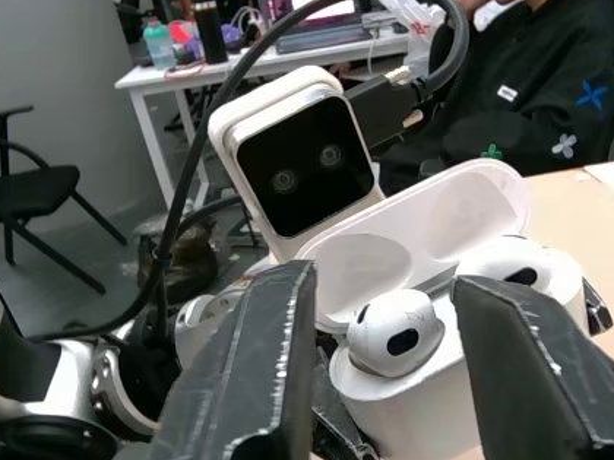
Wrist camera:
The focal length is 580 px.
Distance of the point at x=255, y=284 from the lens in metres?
0.082 m

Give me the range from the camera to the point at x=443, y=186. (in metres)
0.164 m

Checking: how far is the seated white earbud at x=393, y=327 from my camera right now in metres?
0.129 m

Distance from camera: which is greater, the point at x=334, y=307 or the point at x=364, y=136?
the point at x=364, y=136

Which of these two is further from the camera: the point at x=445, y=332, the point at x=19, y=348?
the point at x=19, y=348

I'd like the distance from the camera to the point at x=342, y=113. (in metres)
0.186 m

